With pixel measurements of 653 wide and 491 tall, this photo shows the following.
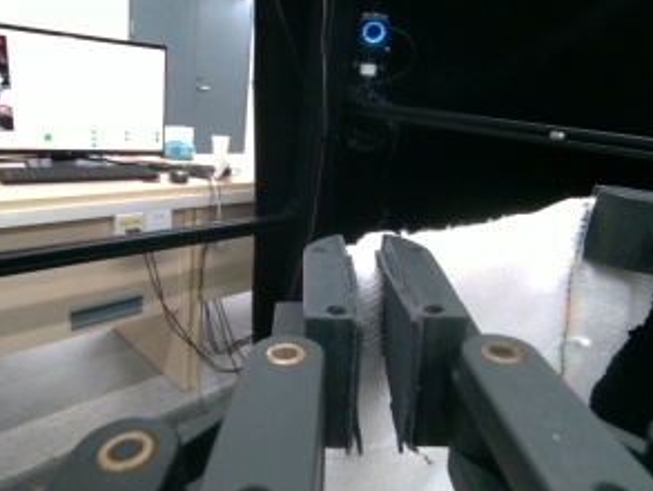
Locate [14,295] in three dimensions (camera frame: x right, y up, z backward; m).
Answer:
(-0.806, -0.130, -1.216)

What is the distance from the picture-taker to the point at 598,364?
174 mm

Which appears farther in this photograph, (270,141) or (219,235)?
(270,141)

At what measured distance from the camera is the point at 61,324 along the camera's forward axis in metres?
1.32

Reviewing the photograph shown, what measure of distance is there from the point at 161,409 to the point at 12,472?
0.44m

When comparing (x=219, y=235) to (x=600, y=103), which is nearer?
(x=600, y=103)

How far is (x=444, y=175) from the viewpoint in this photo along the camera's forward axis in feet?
4.16

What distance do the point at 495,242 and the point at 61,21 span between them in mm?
3800

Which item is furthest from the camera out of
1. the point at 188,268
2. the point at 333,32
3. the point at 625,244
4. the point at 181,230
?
the point at 188,268

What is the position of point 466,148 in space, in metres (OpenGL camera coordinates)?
(0.345, 0.239, -1.206)

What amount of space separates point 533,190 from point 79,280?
119.9 centimetres

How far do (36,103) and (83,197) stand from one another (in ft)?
1.28

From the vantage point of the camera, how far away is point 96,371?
174.9cm

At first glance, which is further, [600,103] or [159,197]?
[159,197]

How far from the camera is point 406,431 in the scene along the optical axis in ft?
0.24

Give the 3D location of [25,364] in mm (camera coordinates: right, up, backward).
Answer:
(-1109, -439, -1734)

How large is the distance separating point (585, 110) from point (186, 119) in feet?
13.57

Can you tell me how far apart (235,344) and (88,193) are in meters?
0.88

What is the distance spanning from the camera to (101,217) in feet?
4.21

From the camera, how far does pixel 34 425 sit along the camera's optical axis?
1.45 metres

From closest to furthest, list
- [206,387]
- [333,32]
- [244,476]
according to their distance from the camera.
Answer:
1. [244,476]
2. [333,32]
3. [206,387]

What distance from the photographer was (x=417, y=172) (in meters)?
1.33

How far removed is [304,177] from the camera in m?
1.36
